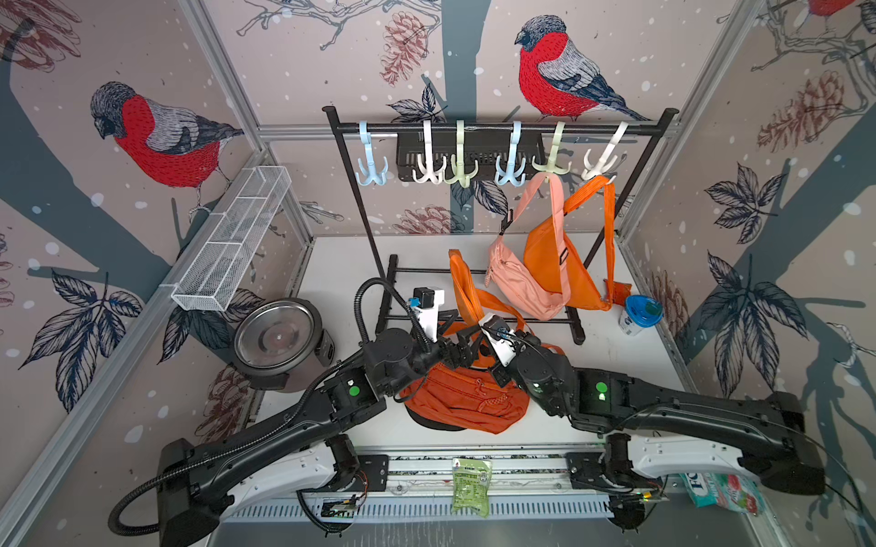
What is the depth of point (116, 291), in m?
0.576
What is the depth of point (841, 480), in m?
0.565
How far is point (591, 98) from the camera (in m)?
0.911
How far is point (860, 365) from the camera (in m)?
0.526
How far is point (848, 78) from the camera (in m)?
0.523
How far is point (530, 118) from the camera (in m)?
0.955
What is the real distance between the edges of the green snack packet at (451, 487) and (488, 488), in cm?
8.0
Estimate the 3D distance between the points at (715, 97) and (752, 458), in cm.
84.2
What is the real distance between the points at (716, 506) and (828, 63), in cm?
85.0
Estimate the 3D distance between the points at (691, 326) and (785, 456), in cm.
57.8
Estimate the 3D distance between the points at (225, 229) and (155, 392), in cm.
36.1
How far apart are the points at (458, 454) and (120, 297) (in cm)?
73.9
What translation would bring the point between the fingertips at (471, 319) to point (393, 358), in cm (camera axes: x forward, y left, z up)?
-17.5, 12.5, -2.7
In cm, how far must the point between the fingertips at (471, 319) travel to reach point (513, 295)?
32.4
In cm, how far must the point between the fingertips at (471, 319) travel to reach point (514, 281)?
32.6
